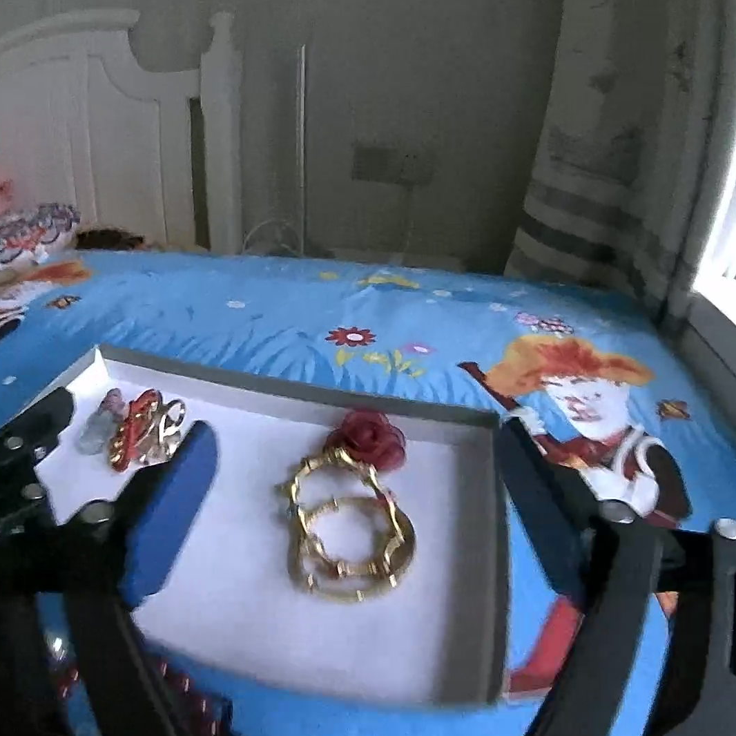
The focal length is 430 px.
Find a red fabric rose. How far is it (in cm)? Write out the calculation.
Pixel: (370, 436)
Opposite edges: (340, 422), (405, 455)
Size in pixels = √((405 − 340)² + (455 − 422)²) = 73 px
True size ≈ 4.2 cm
Depth = focal length × true size / size in pixels = 430 × 4.2 / 73 = 24.7 cm
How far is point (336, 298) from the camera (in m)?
0.436
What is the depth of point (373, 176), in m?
0.919
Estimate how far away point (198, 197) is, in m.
0.962
